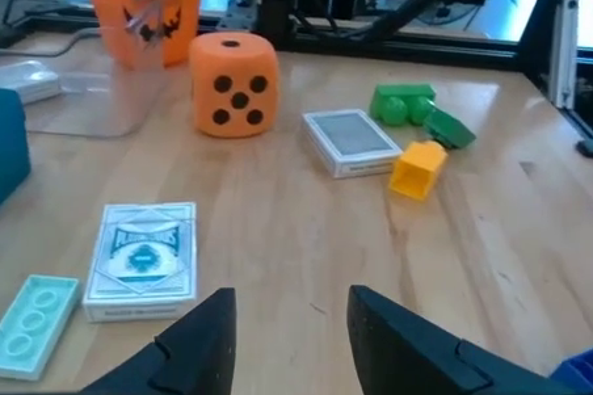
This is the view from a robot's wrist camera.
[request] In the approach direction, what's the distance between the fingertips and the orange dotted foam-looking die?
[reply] roughly 30.9 centimeters
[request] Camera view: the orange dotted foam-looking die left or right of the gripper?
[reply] left
